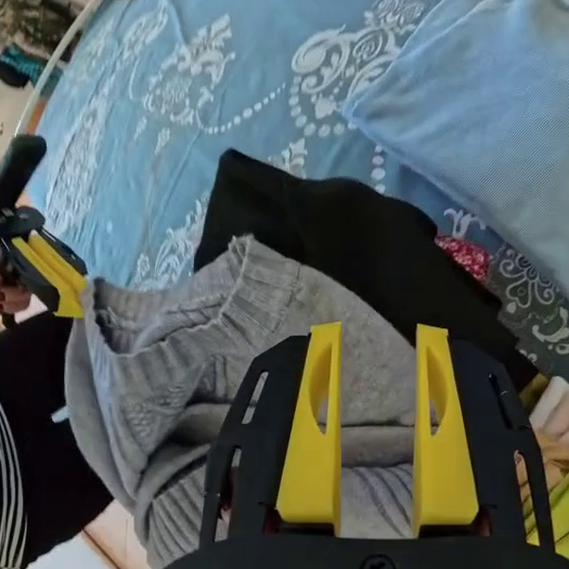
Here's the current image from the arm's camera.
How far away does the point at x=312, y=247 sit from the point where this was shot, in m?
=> 0.180 m.
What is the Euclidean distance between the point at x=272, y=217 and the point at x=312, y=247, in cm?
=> 3.1 cm.
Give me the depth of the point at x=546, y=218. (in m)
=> 0.167 m.
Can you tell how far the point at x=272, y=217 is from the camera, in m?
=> 0.186 m.
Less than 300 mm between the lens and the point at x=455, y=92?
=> Yes.
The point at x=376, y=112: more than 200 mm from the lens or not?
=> Yes.
